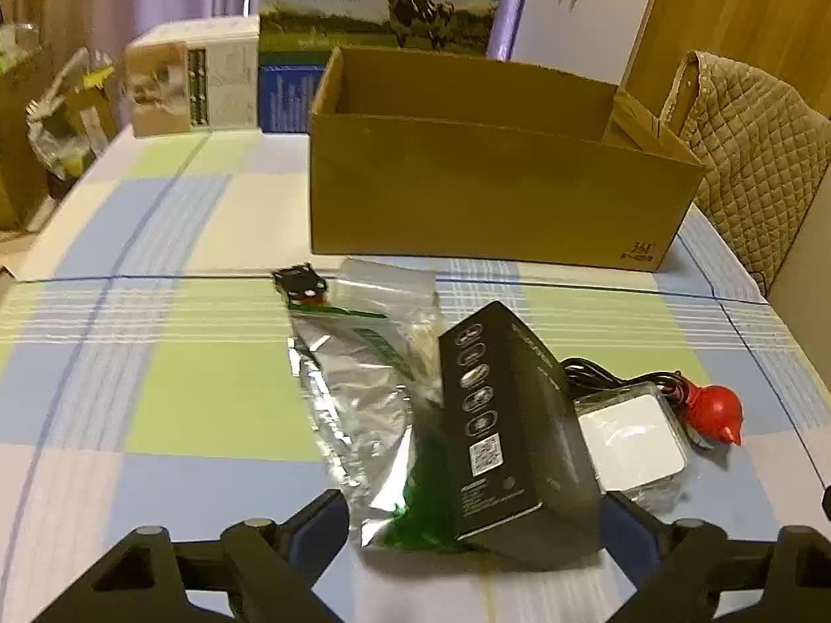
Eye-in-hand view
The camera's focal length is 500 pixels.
**If I'm setting the tall black box seen at (x=524, y=483) down, will it need less room than the cardboard box seen at (x=435, y=154)?**
yes

**If the robot must push one through a tight opening, which is the riskier choice, the tall black box seen at (x=524, y=483) or the cardboard box seen at (x=435, y=154)?**
the cardboard box

